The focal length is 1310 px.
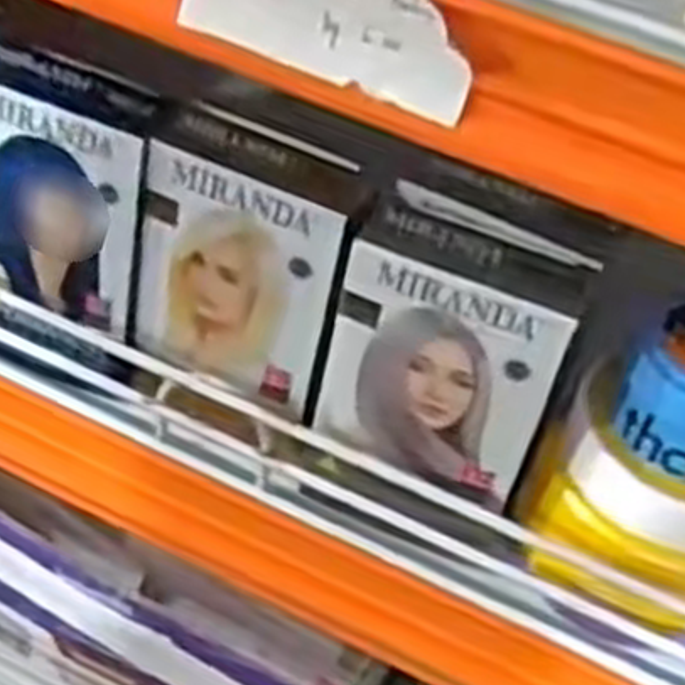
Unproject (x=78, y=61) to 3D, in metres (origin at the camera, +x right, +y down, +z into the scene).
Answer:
(-0.086, -0.090, 0.428)

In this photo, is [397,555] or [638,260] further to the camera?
[397,555]

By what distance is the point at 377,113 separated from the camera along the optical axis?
0.335m

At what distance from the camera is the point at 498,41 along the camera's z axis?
32.2 cm

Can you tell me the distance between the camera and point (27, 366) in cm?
48.4

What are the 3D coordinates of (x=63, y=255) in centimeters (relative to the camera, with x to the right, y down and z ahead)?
(-9.4, -2.9, 43.8)

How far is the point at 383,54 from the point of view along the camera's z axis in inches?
12.98

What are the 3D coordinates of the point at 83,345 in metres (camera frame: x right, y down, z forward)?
(-0.091, 0.001, 0.455)

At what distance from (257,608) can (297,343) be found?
170 mm

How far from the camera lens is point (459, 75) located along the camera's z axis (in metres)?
0.322

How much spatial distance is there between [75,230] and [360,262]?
10.3 centimetres

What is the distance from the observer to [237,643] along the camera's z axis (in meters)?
0.568

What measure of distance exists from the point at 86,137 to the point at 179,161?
0.101ft

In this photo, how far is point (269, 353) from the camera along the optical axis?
1.421 feet

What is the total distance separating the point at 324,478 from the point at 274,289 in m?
0.070

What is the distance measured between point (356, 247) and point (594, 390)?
0.300ft

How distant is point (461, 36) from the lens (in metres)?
0.322

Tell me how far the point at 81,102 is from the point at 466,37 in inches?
5.52

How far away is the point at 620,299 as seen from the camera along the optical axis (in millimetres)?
417

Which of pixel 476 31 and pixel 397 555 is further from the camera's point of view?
pixel 397 555

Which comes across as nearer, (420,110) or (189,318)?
(420,110)

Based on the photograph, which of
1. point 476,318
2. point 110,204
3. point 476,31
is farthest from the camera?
point 110,204

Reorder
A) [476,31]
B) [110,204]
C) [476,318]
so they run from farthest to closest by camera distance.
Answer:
[110,204] → [476,318] → [476,31]
